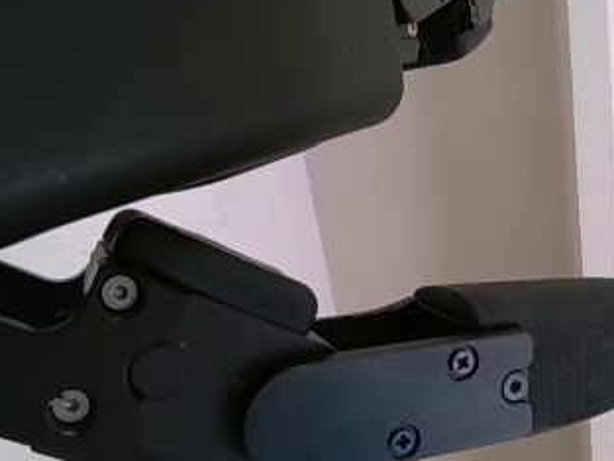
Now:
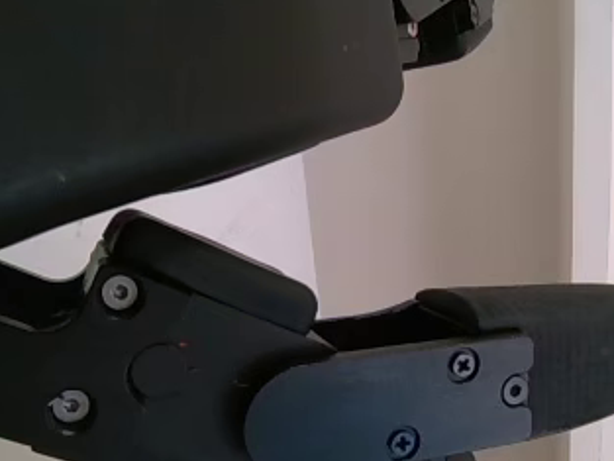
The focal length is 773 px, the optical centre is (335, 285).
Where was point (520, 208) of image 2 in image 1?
[520, 144]
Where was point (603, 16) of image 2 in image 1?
out of view
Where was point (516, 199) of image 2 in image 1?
[515, 134]
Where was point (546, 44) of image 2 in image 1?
out of view
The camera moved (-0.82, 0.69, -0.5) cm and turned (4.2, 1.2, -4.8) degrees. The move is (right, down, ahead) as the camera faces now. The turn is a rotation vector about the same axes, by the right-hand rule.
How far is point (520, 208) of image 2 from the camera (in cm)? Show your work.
Same point in image 1: (520, 144)
Lens distortion: small
Without the rotation = (520, 144) rotated by (-4.2, -1.2, 4.8) degrees = (510, 217)
Disparity in x = 510 - 520 = -10 px
Pixels from centre = 510 - 335 = 175 px
Depth = (focal length * move right - pixels from centre * move ahead) / disparity = (773 * (-0.82) - 175 * (-0.5)) / (-10) = (-633.86 - (-87.5)) / (-10) = -546.36 / (-10) = 54.6 cm
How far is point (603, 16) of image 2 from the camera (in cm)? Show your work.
Same point in image 1: out of view, so can't triangulate
Depth ~ 47.3 cm
